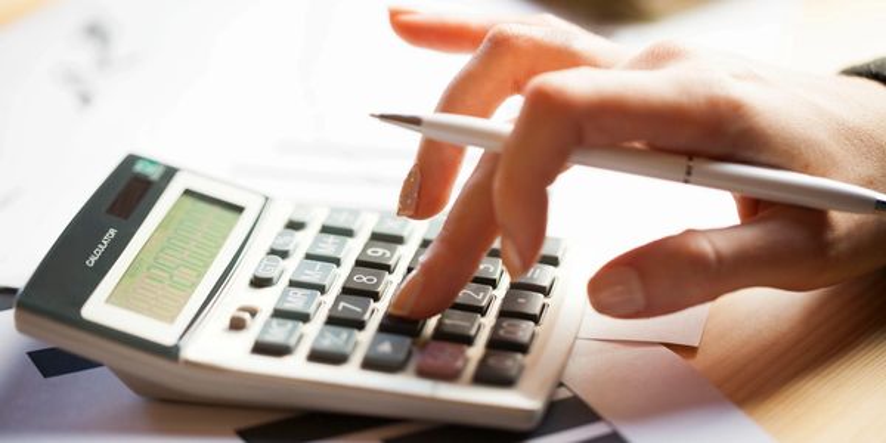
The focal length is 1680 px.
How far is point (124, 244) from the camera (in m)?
0.413
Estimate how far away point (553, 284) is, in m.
0.420
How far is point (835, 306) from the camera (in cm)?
42.6
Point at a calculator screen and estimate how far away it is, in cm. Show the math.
Position in the image: (176, 257)
Edge pixels: (133, 310), (220, 201)
Apparent size = √((220 - 133)² + (310 - 201)²) = 139 px
Real size ≈ 3.5 cm
Distance from the camera = focal length · real size / apparent size = 1680 · 3.5 / 139 = 42.3 cm
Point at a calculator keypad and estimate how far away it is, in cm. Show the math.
Position in the image: (365, 284)
Edge pixels: (253, 278), (536, 325)
Apparent size = √((536 - 253)² + (325 - 278)²) = 287 px
Real size ≈ 6.9 cm
Distance from the camera = focal length · real size / apparent size = 1680 · 6.9 / 287 = 40.4 cm
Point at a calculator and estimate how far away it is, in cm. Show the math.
Position in the image: (290, 306)
Edge pixels: (42, 262), (569, 350)
Apparent size = √((569 - 42)² + (350 - 262)²) = 534 px
Real size ≈ 12.7 cm
Distance from the camera = focal length · real size / apparent size = 1680 · 12.7 / 534 = 40.0 cm
